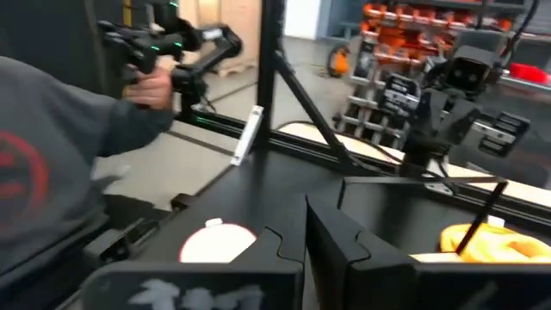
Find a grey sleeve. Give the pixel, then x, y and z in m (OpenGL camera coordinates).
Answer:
(129, 127), at (-0.365, 0.071, -0.689)

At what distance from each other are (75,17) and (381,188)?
2.445 m

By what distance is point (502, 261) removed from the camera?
0.398 metres

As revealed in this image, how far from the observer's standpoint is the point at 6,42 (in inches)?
67.63

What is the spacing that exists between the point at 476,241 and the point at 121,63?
71.6 centimetres

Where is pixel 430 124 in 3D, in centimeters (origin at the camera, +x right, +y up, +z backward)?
(19.1, 4.0, -34.6)

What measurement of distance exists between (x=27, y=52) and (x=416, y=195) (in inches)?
95.35

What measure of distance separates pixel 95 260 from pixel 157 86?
39.2 cm

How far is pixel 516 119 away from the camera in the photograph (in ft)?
1.131

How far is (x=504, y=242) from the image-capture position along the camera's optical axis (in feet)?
1.396

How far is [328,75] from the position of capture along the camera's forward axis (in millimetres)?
3604

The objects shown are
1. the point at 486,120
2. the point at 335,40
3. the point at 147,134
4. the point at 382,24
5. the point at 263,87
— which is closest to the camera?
the point at 486,120

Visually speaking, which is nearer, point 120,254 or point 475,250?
point 120,254

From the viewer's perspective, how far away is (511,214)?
527 mm

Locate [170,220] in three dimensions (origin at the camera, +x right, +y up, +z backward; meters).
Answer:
(-0.179, -0.108, -0.472)

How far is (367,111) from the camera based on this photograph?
208.7cm

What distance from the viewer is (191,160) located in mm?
2048

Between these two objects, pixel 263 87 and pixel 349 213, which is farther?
pixel 263 87
